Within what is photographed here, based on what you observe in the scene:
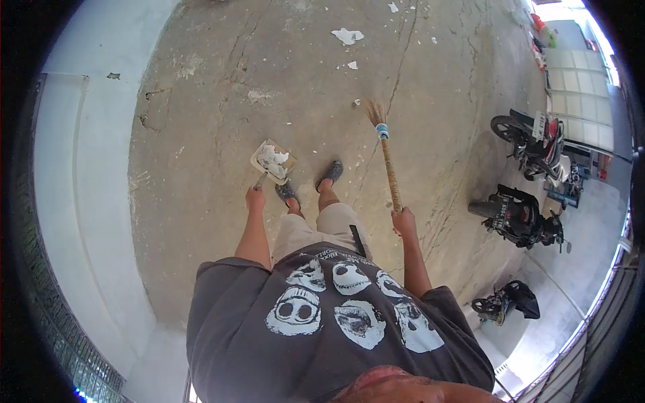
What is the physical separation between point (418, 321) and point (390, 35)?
175.7 cm

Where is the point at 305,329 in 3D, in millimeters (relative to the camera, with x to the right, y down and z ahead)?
(-35, 170, 229)

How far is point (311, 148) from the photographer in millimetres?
1353

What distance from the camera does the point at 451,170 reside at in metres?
1.600

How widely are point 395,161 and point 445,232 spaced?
0.932 meters

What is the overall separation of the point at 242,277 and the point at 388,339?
0.266 meters

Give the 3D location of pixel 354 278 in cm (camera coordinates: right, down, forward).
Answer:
(4.1, 14.3, 35.4)

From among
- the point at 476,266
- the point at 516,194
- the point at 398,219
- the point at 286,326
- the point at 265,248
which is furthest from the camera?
the point at 476,266

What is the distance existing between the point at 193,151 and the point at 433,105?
1.836 meters

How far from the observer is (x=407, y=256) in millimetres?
540

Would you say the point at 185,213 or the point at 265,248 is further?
the point at 185,213

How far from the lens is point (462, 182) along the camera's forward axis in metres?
1.679

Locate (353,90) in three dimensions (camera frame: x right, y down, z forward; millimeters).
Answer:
(150, -756, 1280)

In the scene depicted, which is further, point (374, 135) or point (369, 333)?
point (374, 135)

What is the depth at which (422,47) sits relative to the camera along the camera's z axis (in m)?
1.223

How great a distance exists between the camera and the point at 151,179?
44.78 inches

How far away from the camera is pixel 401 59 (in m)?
1.239

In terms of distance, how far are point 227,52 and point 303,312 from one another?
1.569m

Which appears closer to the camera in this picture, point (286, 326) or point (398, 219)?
point (286, 326)

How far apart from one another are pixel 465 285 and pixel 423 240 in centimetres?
122.2

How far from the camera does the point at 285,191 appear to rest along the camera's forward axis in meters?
1.360

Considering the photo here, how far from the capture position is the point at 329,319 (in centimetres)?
25.5

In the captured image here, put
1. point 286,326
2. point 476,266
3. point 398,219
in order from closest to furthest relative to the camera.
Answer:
1. point 286,326
2. point 398,219
3. point 476,266
